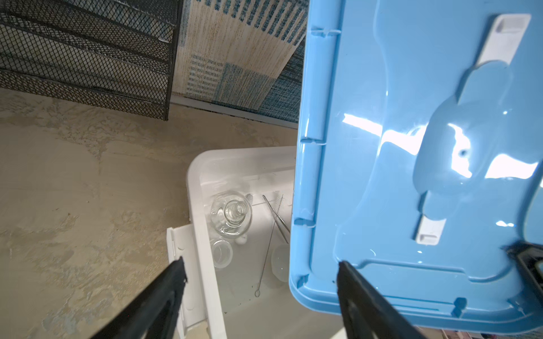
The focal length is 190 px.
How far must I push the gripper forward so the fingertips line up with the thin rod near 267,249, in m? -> That'd be 0.215 m.
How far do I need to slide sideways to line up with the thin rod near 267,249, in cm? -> Close to 1.7 cm to the right.
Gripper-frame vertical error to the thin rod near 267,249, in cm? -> Go 23.7 cm down.
